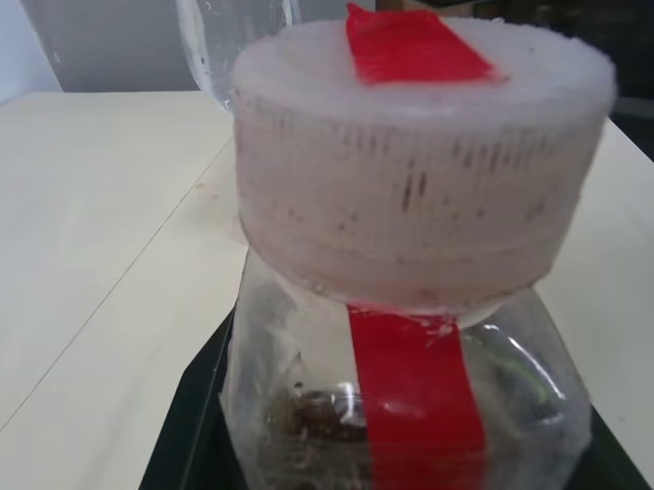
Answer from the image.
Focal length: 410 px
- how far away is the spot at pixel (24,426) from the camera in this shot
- Its depth is about 19.1 centimetres.
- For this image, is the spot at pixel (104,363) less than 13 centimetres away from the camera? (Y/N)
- N
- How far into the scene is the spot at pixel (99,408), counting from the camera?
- 19.7 centimetres from the camera.
